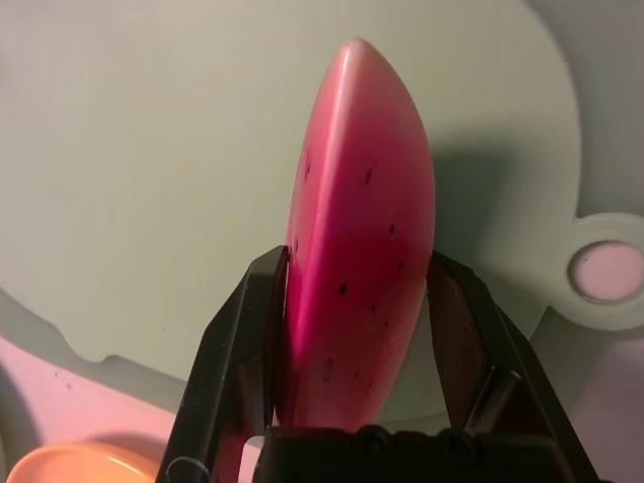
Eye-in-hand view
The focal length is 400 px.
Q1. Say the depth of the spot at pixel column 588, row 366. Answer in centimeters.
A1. approx. 12.9 centimeters

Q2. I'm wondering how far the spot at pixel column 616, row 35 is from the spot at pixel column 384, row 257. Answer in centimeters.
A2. approx. 8.8 centimeters

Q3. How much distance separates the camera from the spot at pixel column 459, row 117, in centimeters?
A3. approx. 12.3 centimeters

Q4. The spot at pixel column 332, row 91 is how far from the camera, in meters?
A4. approx. 0.084 meters

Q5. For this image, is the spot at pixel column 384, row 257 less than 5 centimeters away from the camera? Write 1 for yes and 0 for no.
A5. 0

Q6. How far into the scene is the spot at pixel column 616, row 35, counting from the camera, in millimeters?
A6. approx. 107 millimeters

